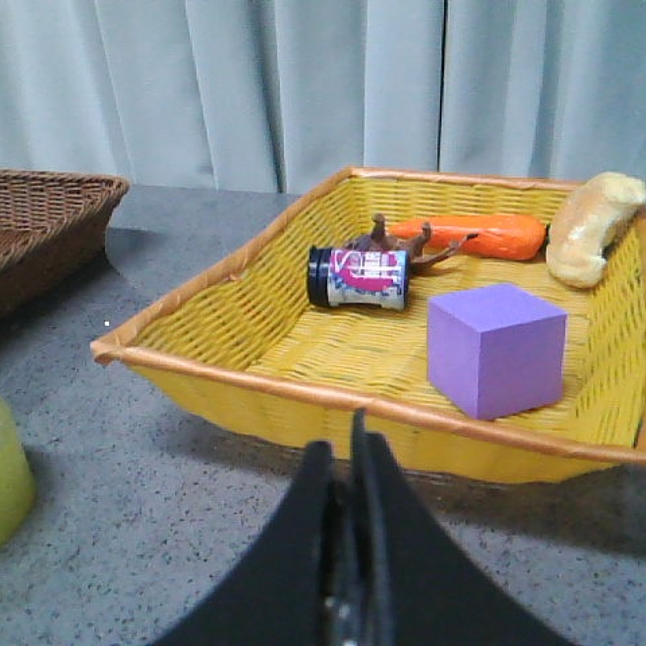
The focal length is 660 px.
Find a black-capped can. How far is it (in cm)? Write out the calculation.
Location: (346, 276)
Edges: (309, 276), (408, 280)
Span in pixels = sqrt((408 - 309)**2 + (280 - 276)**2) = 99 px
Real span ~ 7.8 cm
Depth = focal length * real span / span in pixels = 660 * 7.8 / 99 = 52.0 cm
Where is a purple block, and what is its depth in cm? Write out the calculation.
Location: (495, 337)
Edges: (428, 351), (563, 351)
Span in pixels = 563 - 428 = 135 px
Real span ~ 8.0 cm
Depth = focal length * real span / span in pixels = 660 * 8.0 / 135 = 39.1 cm
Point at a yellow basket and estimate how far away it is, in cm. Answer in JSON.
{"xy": [277, 360], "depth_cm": 47.1}
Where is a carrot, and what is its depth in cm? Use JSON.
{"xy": [508, 236], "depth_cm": 59.3}
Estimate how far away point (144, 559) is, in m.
0.33
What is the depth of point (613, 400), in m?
0.36
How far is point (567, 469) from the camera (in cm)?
30.6
